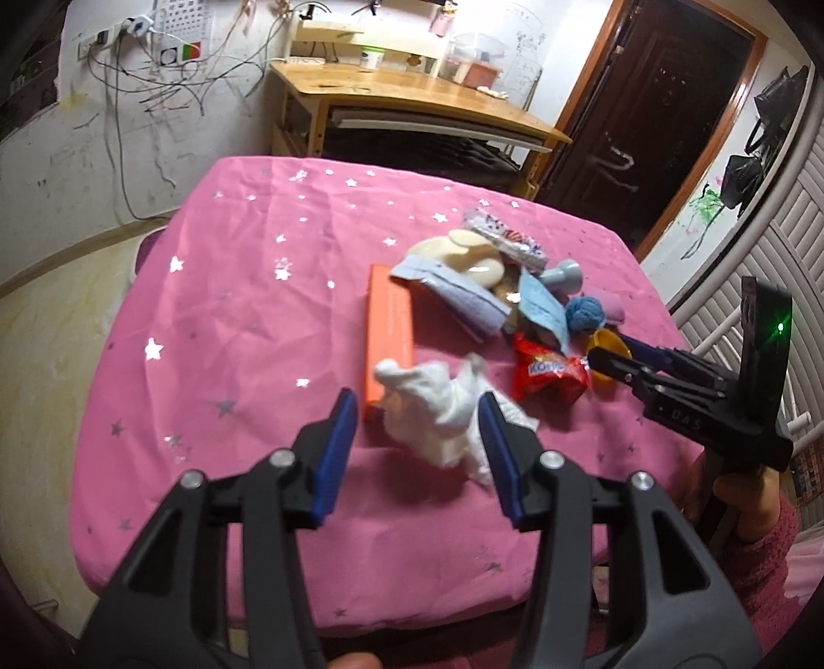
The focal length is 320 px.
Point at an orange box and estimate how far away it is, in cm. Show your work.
Location: (390, 335)
Endpoints: (367, 342), (413, 343)
Apparent size = √((413 − 367)² + (343 − 342)²) = 46 px
True size ≈ 2.4 cm
Depth = focal length × true size / apparent size = 320 × 2.4 / 46 = 16.7 cm
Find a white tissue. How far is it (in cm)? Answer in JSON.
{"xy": [430, 409], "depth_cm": 12.7}
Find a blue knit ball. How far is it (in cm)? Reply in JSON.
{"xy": [585, 312], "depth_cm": 22.6}
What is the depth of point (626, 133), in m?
1.401
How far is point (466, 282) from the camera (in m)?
0.202
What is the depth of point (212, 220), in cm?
21.4
